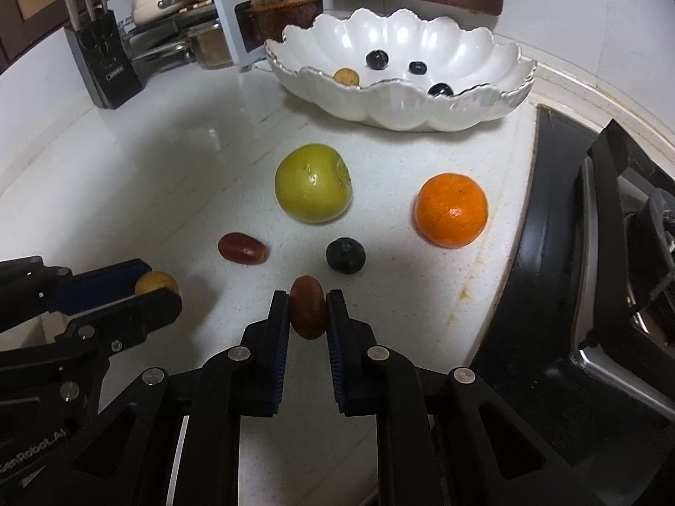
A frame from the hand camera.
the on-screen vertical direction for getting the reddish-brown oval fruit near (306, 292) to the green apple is up
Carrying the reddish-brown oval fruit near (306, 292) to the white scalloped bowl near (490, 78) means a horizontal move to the right in the frame.
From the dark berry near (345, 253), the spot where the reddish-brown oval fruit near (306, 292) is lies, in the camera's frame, 0.8 in to the left, 0.5 in down and 1.4 in back.
